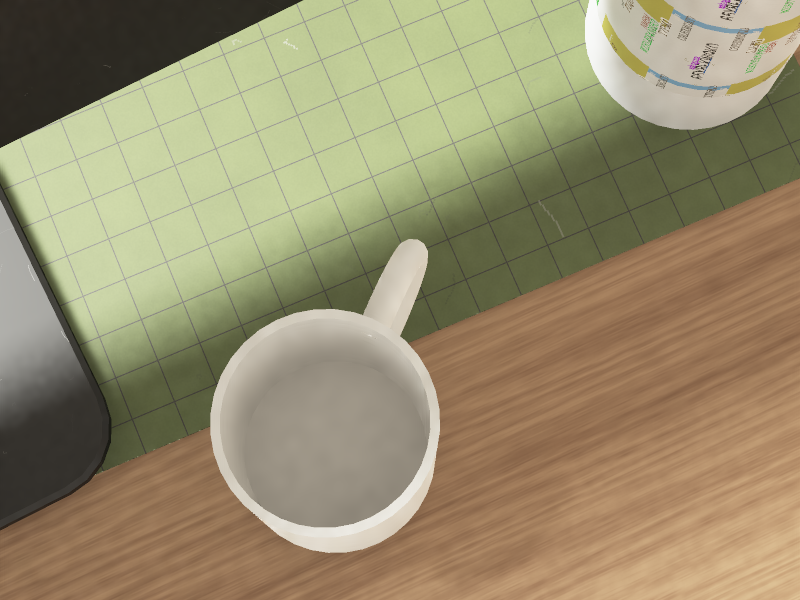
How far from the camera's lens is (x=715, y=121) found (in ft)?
2.16

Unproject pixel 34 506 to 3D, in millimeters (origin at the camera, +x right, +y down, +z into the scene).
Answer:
(-129, 73, 632)

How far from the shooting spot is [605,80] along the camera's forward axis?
26.08 inches

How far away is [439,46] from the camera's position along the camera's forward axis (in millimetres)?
673

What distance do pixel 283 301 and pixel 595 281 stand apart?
11.4 cm

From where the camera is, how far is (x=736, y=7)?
54.0 cm

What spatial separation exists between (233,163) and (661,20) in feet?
0.58

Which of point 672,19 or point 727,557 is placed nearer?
point 672,19

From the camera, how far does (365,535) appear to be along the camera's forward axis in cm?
57.4

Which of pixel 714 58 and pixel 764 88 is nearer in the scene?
pixel 714 58

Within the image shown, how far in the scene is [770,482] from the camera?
0.64 metres

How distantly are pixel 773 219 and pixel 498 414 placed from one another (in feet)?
0.41

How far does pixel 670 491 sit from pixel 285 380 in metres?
0.14

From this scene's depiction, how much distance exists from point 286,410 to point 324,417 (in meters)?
0.01

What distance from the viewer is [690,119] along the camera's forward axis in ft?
2.15

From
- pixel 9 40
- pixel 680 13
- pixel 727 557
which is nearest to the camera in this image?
pixel 9 40

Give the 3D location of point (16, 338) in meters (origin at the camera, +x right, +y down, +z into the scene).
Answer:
(-0.137, 0.014, 0.642)

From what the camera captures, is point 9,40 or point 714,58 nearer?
point 9,40

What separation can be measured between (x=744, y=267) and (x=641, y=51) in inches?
3.87

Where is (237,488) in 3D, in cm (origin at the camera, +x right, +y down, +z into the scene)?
(-5.0, 5.8, 55.2)

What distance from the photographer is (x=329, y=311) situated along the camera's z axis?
0.56 meters

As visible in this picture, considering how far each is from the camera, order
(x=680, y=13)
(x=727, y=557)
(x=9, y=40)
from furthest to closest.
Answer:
(x=727, y=557), (x=680, y=13), (x=9, y=40)

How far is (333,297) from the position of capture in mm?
655
